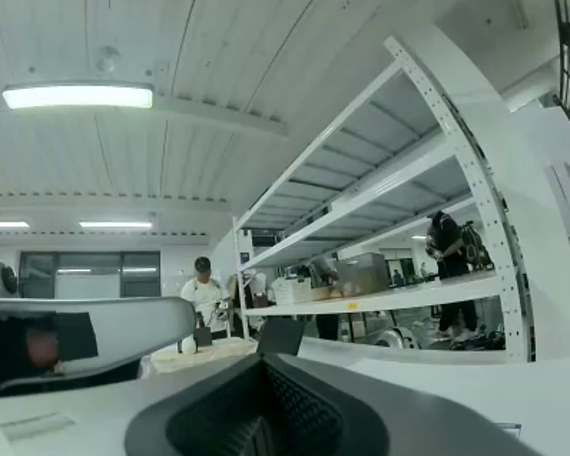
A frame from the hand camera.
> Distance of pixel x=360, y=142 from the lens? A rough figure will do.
Approx. 1.17 meters.
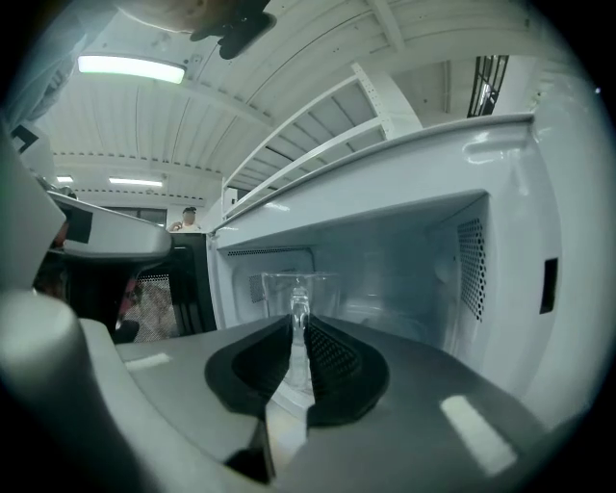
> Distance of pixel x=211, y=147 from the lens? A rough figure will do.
Approx. 2.05 meters.
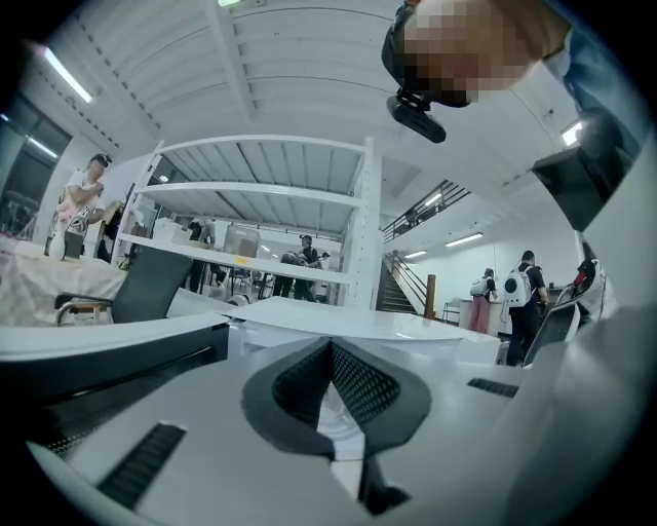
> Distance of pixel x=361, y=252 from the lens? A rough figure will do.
Approx. 0.76 meters.
